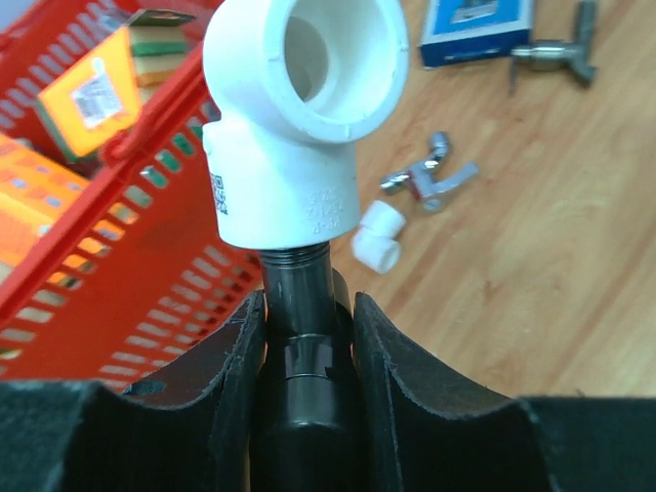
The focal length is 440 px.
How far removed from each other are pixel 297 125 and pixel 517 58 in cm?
44.7

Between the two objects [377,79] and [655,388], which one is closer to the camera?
[377,79]

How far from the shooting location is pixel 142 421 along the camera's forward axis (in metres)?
0.044

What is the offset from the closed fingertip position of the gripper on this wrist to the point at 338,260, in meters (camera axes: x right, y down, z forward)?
(0.017, -0.004, 0.307)

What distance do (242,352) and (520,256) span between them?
0.342 metres

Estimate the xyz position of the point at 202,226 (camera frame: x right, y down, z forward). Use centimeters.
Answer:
(-10.6, -1.7, 36.9)

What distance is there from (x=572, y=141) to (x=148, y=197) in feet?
1.222

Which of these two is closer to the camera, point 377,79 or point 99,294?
point 377,79

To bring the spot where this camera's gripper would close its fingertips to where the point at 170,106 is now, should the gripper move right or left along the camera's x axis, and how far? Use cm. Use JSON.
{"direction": "left", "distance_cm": 9.5}

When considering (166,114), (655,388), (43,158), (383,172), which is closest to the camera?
(166,114)

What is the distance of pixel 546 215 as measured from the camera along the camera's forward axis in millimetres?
392

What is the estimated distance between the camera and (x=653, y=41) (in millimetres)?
425

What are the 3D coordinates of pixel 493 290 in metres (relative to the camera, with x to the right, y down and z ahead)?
(0.141, 0.038, 0.382)

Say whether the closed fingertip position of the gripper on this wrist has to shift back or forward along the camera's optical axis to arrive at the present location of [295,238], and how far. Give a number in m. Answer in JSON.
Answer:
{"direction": "back", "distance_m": 0.042}

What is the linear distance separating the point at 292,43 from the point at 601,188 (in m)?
0.377

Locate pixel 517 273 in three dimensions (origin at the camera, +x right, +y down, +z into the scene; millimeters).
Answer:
(160, 23, 380)

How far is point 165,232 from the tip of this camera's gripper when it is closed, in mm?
232

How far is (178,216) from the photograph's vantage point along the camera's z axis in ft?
1.138

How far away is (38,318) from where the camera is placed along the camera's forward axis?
0.987ft

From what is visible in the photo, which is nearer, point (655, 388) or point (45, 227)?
point (655, 388)

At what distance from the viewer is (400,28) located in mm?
90

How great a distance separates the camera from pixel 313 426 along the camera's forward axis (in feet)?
0.308

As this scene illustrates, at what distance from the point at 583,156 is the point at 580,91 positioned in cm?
7.5

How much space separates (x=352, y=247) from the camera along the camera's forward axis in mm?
456

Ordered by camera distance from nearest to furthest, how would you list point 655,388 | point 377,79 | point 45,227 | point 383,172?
1. point 377,79
2. point 655,388
3. point 45,227
4. point 383,172

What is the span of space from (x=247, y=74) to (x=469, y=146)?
405 mm

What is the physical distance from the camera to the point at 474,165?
404mm
